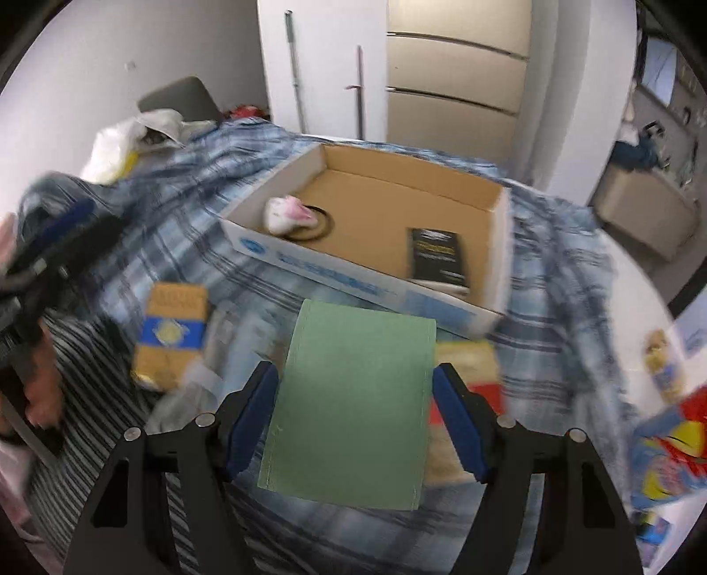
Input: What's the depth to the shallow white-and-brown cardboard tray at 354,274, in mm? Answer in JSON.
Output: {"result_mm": 191}
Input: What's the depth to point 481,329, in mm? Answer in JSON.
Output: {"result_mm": 174}
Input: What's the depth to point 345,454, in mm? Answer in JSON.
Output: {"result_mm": 96}
